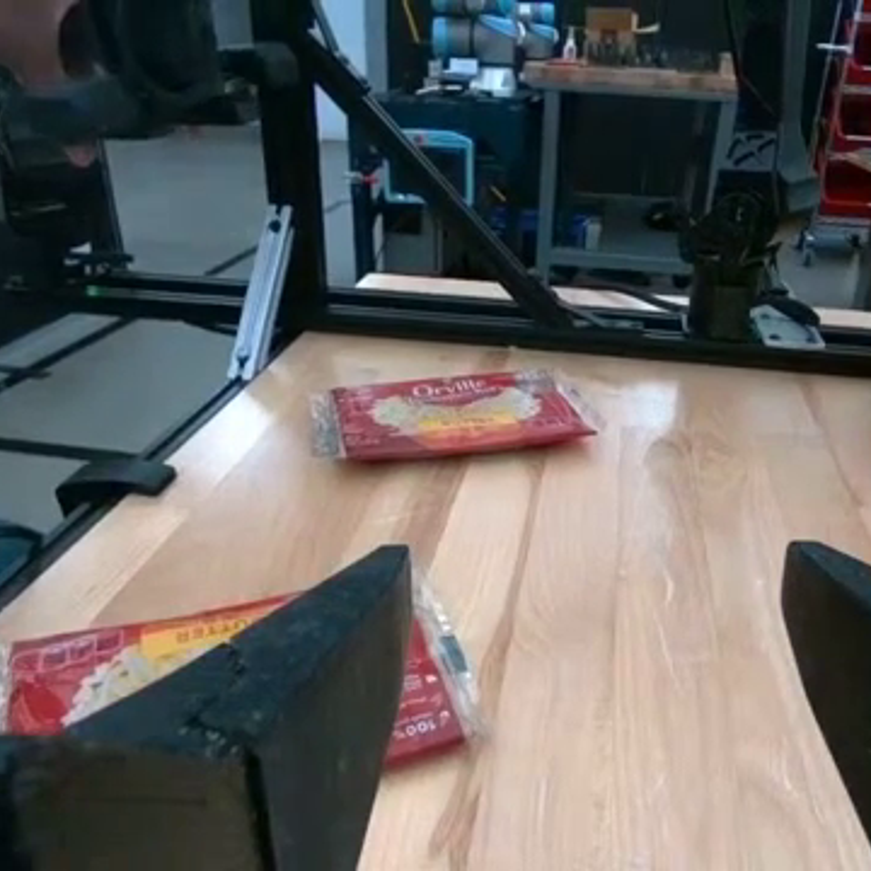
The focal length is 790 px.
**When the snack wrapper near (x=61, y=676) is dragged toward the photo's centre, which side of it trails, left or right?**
left

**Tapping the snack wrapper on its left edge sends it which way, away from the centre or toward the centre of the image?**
toward the centre

